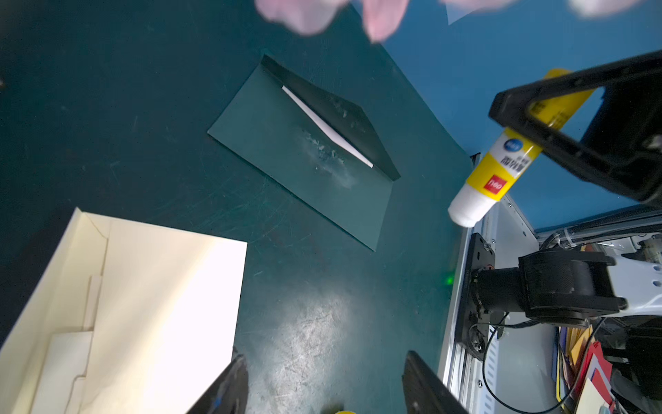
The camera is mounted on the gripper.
Prompt: Is my hand nearer to the smeared dark green envelope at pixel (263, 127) or to the yellow glue stick?
Response: The yellow glue stick.

